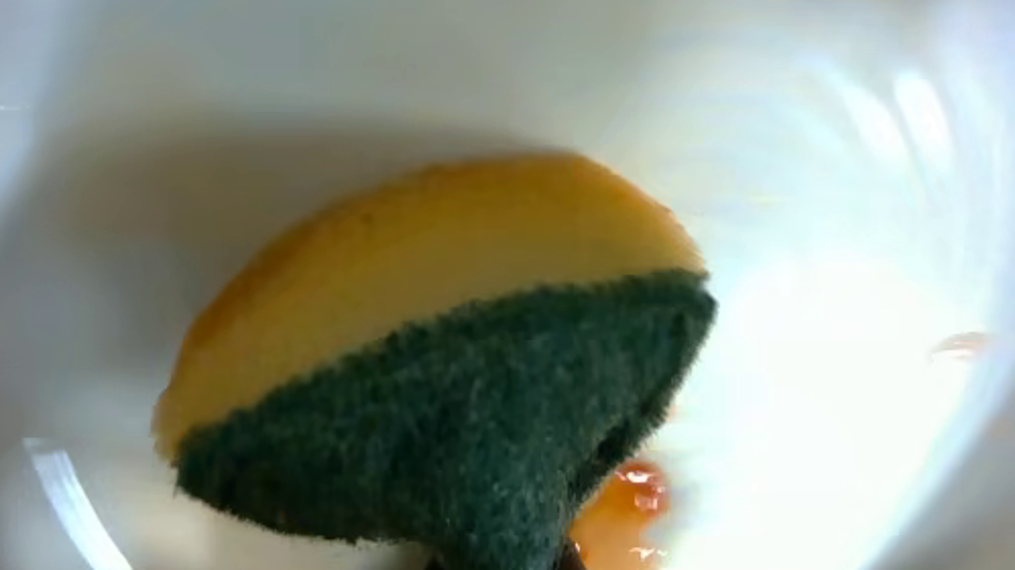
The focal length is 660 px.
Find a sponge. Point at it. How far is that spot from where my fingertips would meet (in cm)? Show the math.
Where the fingertips would meet: at (504, 550), depth: about 9.5 cm
Sponge: at (434, 363), depth: about 6.4 cm
Forward = object depth - fingertip depth = 6.4 - 9.5 = -3.1 cm
Right of the fingertips: about -0.6 cm
Down from the fingertips: about -2.9 cm
Distance = sqrt(forward^2 + right^2 + down^2) = sqrt((-3.1)^2 + (-0.6)^2 + (-2.9)^2) = 4.3 cm
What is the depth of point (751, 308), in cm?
9.8
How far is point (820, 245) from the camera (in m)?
0.10
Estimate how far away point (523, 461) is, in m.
0.07
